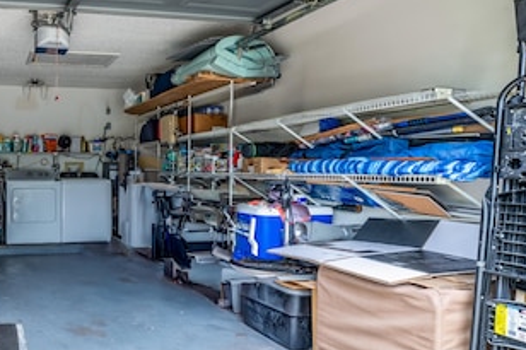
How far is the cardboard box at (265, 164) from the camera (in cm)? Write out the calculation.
Edges: (243, 164), (287, 166)
Physical size ≈ 34.2 cm
Apparent size = √((287 - 243)² + (166 - 164)²) = 44 px
Focal length ≈ 610 px
Distance = focal length · physical size / apparent size = 610 · 34.2 / 44 = 474.1 cm
